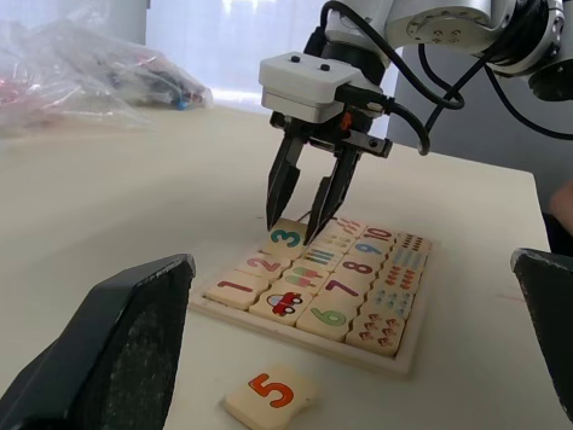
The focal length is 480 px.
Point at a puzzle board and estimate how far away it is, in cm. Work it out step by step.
Position in the image: (343, 296)
Edge pixels: (244, 256), (425, 312)
Size in pixels = √((425 - 244)² + (312 - 256)²) = 189 px
Actual size ≈ 12.4 cm
Depth = focal length · actual size / size in pixels = 480 · 12.4 / 189 = 31.5 cm
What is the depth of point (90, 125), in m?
0.59
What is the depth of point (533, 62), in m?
0.37
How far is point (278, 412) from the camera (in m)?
0.20
